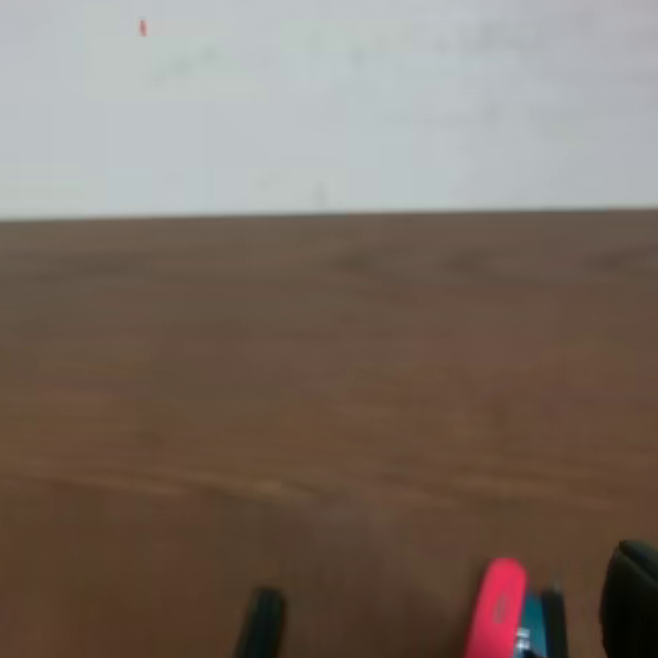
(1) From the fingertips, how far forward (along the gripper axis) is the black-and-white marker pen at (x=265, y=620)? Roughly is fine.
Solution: 11 centimeters
